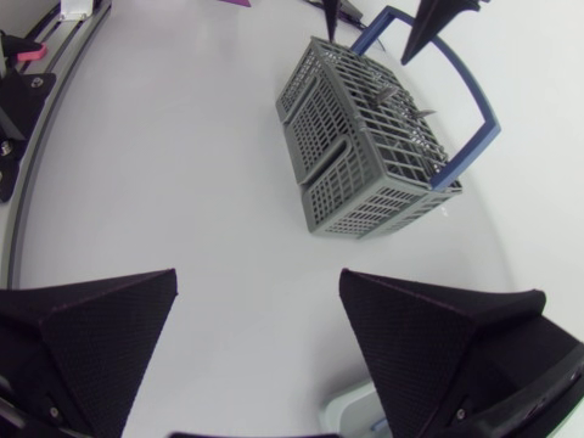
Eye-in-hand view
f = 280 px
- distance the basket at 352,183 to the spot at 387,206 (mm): 44
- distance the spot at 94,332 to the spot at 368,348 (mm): 89
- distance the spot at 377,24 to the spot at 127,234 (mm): 363
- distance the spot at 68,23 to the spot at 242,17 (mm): 390
